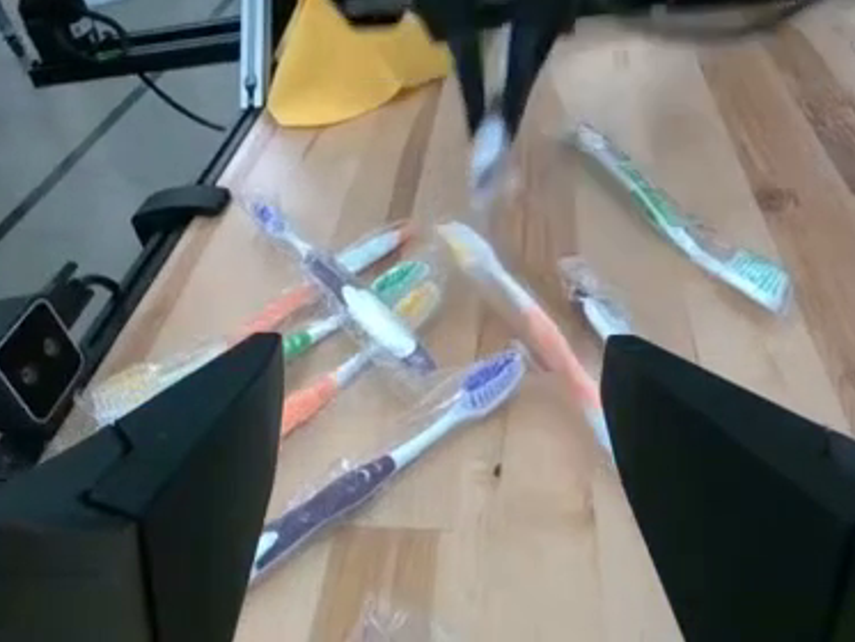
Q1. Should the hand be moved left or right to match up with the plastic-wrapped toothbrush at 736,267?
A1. right

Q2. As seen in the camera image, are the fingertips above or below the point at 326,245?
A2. below

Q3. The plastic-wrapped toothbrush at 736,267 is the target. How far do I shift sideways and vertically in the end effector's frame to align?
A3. right by 5.7 inches; down by 2.7 inches

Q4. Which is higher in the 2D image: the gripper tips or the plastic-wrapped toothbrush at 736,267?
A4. the plastic-wrapped toothbrush at 736,267

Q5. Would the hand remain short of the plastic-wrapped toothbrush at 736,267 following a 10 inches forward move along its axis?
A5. no

